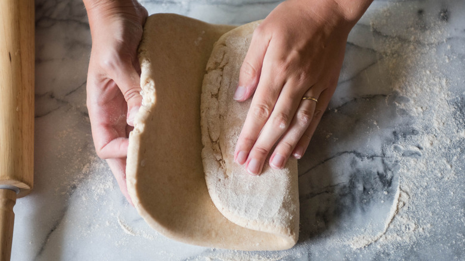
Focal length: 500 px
Q1. In the real world, how wide is the dough at x=182, y=142, in cm?
A1. About 21.5 cm, judging by the image.

